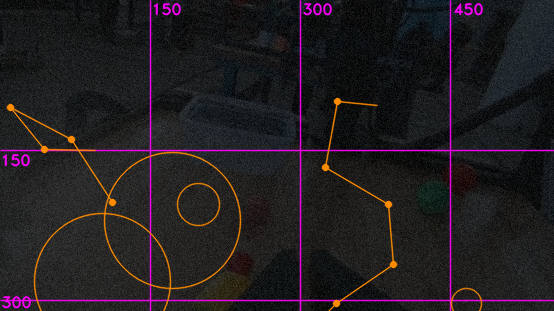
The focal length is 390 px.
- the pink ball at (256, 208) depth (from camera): 18 inches
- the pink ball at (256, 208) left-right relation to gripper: left
